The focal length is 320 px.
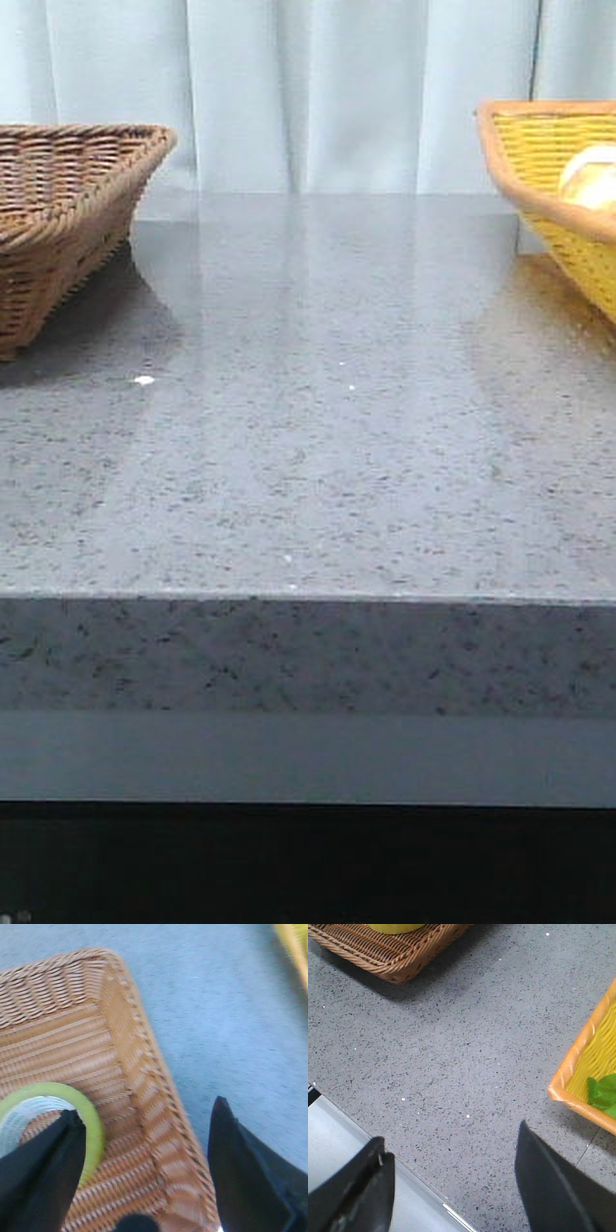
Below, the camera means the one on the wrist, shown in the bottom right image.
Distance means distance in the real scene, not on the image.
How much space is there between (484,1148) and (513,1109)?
0.167ft

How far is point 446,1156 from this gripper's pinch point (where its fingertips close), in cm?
19.9

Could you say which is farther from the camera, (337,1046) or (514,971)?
(514,971)

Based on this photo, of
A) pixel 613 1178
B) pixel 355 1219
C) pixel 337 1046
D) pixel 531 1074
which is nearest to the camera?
pixel 355 1219

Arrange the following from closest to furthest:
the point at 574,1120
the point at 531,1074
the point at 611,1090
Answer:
the point at 611,1090, the point at 574,1120, the point at 531,1074

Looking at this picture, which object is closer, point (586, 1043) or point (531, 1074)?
point (586, 1043)

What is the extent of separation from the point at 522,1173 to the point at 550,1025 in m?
0.301

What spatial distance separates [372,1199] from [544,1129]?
9.98 inches

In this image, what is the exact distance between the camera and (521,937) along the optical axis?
0.461 metres

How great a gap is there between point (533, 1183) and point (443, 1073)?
0.871ft

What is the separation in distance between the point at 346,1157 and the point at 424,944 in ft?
3.489

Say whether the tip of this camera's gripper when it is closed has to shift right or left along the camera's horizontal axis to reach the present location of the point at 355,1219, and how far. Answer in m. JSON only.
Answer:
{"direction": "left", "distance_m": 0.023}

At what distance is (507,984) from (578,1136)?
21.4cm

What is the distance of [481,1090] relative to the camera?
0.344 metres

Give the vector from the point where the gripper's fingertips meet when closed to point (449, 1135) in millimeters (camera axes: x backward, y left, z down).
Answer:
(-203, 10, 29)

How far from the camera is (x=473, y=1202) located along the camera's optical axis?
0.951 ft

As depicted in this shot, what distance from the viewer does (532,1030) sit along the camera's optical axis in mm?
379

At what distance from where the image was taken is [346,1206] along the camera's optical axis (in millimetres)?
71

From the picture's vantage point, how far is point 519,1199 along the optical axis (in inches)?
11.41

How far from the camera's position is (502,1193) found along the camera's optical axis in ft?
0.960

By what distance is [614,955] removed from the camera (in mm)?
433

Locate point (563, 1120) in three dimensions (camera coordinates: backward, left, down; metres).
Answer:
(-0.323, -0.101, 0.042)

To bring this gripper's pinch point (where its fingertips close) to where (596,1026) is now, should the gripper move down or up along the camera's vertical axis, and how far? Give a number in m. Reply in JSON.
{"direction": "up", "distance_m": 0.077}

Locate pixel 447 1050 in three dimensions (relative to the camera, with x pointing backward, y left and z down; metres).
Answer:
(-0.371, 0.017, -0.032)

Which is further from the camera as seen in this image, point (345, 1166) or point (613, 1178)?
point (613, 1178)

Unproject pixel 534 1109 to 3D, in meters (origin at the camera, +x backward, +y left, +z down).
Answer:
(-0.331, -0.074, 0.032)

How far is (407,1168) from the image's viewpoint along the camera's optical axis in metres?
0.308
